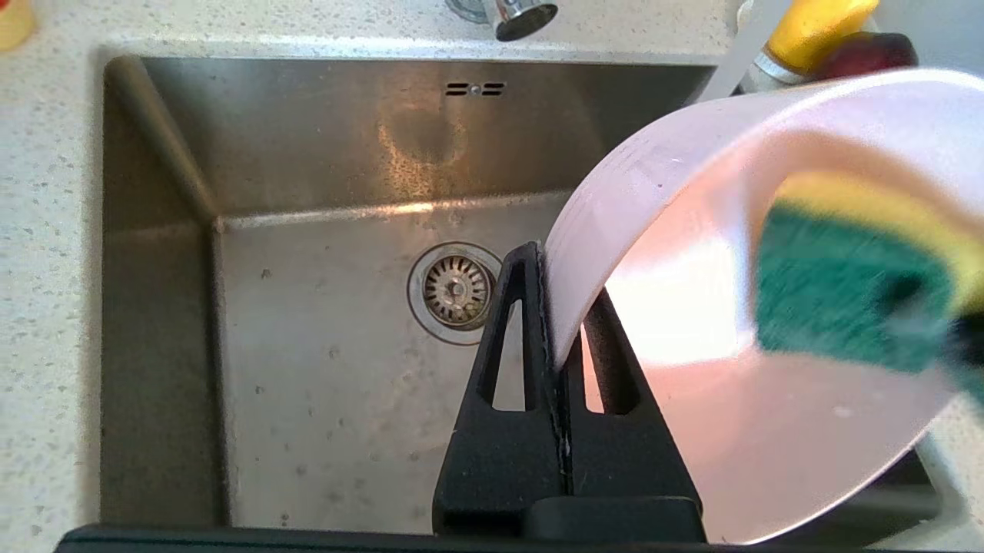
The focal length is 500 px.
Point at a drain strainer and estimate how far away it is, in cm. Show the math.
Position in the image: (452, 275)
Opposite edges: (436, 337), (462, 243)
Apparent span = √((462 − 436)² + (337 − 243)²) = 98 px
Actual span ≈ 11.0 cm
Distance from the camera = focal length × actual span / apparent span = 500 × 11.0 / 98 = 56.1 cm
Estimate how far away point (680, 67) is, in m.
0.434
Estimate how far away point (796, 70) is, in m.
0.455
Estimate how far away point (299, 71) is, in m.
0.345
